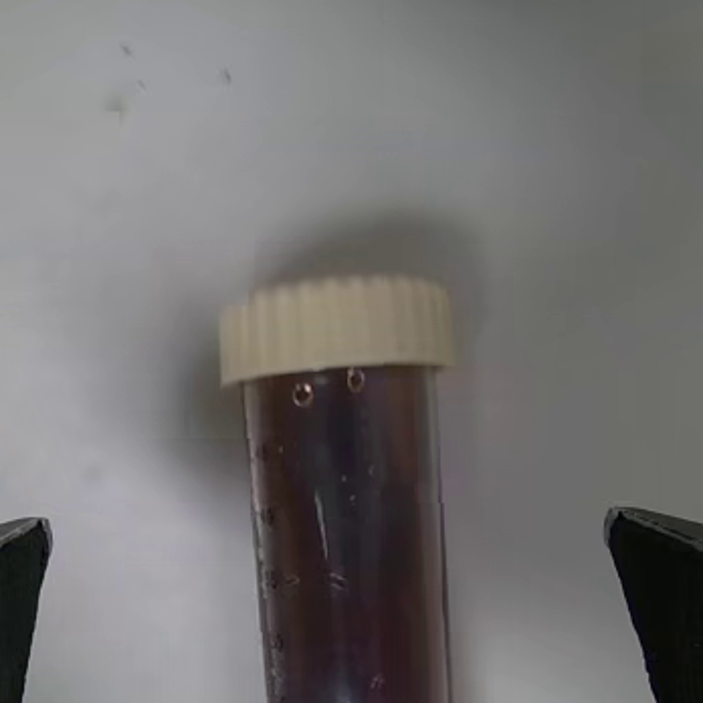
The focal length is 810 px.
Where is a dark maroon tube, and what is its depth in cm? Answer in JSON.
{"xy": [350, 631], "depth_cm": 11.4}
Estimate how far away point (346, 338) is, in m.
0.110
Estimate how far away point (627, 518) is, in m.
0.095
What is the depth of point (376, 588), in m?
0.114
